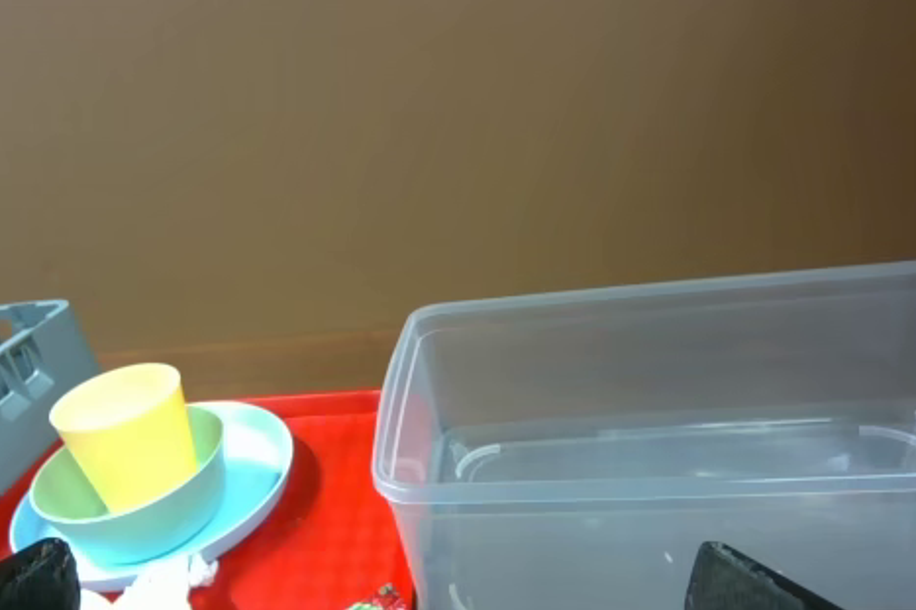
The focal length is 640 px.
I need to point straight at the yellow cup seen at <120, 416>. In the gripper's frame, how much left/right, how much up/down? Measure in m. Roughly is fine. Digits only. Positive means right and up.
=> [-0.15, -0.11]
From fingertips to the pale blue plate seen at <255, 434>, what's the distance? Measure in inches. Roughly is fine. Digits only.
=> 14
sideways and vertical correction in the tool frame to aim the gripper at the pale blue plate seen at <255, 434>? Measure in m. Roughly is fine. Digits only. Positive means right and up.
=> [-0.09, -0.18]
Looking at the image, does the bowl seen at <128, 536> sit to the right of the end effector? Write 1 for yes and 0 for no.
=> 0
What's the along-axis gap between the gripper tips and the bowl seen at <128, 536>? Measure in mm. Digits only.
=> 198
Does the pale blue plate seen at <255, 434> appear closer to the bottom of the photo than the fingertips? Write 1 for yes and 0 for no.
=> 0
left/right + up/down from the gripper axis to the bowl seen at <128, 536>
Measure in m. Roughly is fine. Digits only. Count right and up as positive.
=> [-0.14, -0.17]
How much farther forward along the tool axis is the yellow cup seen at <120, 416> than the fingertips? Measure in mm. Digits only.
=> 227
